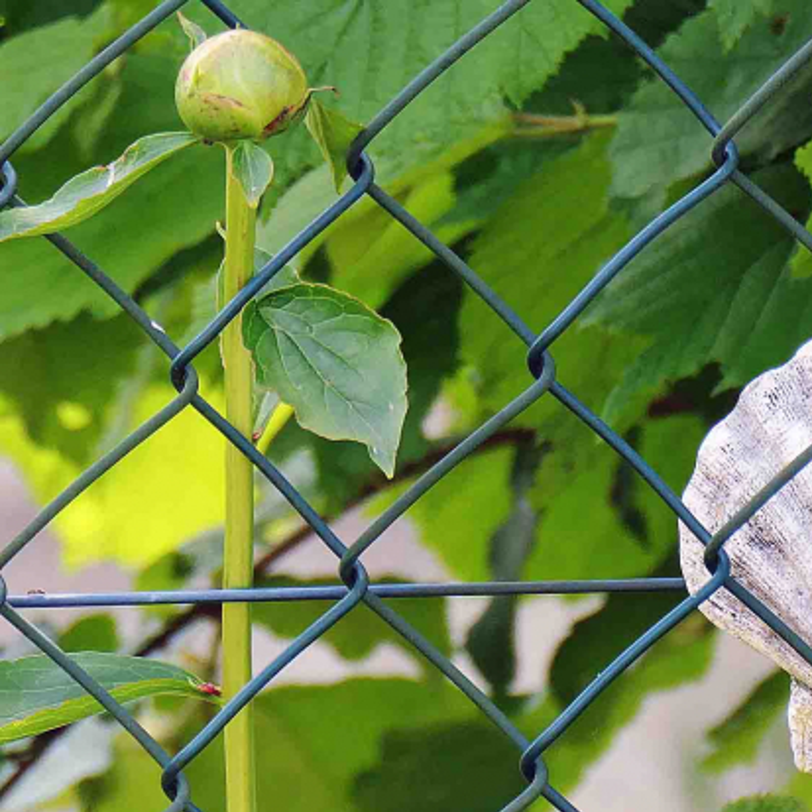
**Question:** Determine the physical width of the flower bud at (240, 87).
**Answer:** roughly 2.4 centimetres

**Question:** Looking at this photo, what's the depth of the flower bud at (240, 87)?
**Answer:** roughly 41.4 centimetres

